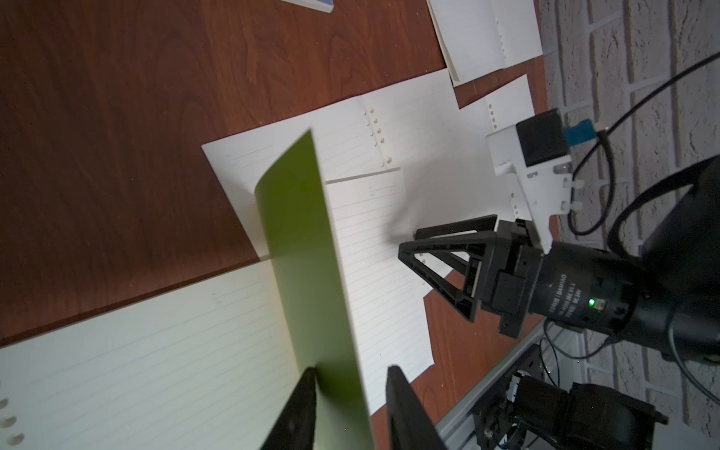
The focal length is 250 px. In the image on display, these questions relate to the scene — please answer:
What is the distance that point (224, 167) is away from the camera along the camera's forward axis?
17.9 cm

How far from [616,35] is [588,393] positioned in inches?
21.29

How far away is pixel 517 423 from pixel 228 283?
0.44m

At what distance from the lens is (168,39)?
16.3 cm

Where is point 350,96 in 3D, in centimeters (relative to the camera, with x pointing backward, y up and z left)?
(-23.7, 11.7, 0.5)

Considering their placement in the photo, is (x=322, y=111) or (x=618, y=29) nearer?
(x=322, y=111)

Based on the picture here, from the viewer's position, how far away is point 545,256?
184mm

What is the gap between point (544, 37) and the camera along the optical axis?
508mm

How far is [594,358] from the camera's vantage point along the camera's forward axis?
1.797 ft

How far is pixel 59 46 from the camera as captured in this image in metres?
0.14

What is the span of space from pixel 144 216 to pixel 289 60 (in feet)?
0.50

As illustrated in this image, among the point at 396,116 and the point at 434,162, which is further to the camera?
the point at 434,162

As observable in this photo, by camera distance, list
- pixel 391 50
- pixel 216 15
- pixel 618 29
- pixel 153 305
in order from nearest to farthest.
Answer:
1. pixel 153 305
2. pixel 216 15
3. pixel 391 50
4. pixel 618 29

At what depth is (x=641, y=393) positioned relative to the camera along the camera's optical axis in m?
0.50

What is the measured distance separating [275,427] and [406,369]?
240 millimetres

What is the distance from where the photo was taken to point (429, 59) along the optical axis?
296mm

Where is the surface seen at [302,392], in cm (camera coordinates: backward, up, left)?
(-7.8, -4.7, 1.7)

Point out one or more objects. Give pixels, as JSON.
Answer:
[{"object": "green cover", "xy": [307, 253]}]
